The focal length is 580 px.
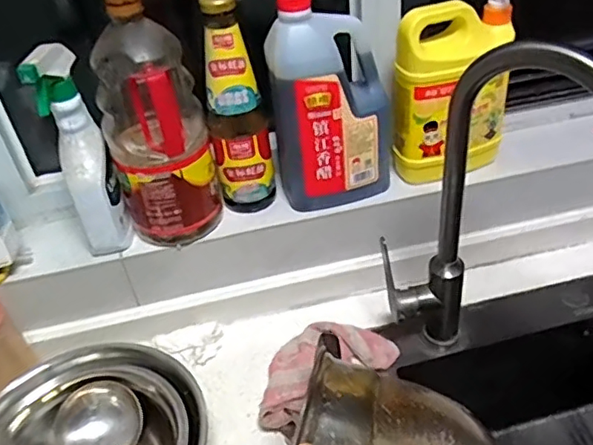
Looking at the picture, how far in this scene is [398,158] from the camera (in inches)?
29.62

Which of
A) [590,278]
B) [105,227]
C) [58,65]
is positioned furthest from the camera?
[590,278]

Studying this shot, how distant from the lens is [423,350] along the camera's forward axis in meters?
0.717

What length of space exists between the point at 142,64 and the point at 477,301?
1.689 feet

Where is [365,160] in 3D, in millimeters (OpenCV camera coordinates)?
(85, -76, 705)

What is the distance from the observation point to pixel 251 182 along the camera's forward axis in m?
0.719

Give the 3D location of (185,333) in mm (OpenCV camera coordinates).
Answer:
(-139, 140, 737)

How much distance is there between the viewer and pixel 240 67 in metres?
0.641

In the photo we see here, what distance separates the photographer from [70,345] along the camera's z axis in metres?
0.724

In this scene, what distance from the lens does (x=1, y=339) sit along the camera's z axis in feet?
2.143

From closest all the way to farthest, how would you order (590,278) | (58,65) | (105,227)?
(58,65)
(105,227)
(590,278)

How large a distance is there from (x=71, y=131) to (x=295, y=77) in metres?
0.252

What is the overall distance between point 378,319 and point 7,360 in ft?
1.439

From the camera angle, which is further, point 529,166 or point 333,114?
point 529,166

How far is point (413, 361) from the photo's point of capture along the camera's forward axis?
709mm

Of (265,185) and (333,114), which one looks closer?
(333,114)

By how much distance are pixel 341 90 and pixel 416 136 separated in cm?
12.7

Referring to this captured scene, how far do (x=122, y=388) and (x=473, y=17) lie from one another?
578 millimetres

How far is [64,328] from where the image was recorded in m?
0.723

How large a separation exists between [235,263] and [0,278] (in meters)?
0.284

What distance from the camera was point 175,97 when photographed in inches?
24.36

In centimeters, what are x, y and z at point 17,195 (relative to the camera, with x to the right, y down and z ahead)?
(-34.7, -3.4, 73.1)
